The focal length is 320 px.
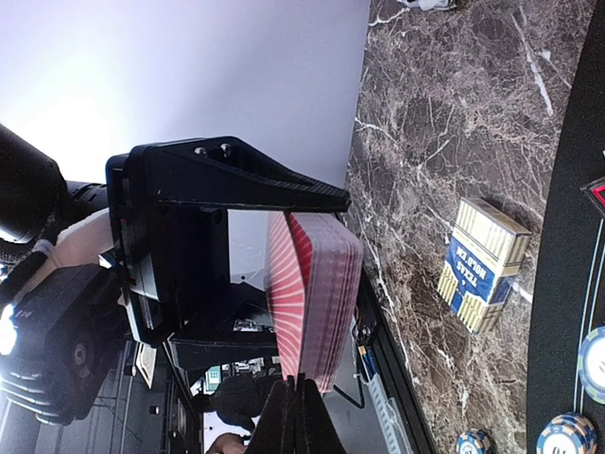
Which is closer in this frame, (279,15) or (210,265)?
(210,265)

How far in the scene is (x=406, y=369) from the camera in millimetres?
357

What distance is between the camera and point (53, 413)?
63 mm

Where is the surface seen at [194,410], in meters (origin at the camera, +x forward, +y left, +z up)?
(4.633, 1.654, -3.031)

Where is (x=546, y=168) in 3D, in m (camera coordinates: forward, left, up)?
(0.164, -0.165, 0.038)

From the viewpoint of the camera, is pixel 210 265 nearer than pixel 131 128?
Yes

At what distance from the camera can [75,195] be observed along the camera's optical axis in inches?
6.39

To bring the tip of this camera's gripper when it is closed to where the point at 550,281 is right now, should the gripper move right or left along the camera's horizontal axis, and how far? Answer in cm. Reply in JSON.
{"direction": "right", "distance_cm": 16.4}

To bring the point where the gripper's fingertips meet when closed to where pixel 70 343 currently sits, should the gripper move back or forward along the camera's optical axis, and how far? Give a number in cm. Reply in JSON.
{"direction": "back", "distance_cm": 1.8}

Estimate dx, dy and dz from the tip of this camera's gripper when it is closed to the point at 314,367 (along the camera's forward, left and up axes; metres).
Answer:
(0.014, -0.007, 0.002)

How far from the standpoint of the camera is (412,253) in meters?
0.35

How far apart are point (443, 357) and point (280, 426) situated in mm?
279

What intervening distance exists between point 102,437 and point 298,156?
476.6cm

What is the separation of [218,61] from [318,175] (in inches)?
11.41

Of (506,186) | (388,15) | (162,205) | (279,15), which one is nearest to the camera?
(162,205)

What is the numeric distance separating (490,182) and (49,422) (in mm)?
293

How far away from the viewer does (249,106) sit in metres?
0.54

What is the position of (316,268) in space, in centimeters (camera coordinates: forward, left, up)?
(9.6, -0.7, -1.2)

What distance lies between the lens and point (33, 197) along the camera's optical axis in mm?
132

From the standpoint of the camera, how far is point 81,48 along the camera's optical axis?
41.2 centimetres

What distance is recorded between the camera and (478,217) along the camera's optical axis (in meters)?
0.21

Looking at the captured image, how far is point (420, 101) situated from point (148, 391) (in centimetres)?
590.2

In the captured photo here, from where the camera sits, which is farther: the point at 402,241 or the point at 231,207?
the point at 402,241

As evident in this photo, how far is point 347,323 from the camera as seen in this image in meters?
0.10

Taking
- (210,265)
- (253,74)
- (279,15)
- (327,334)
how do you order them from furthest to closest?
(253,74) > (279,15) > (210,265) > (327,334)

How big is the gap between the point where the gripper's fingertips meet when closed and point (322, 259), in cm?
4.3

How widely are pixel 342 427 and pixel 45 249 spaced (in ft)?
2.20
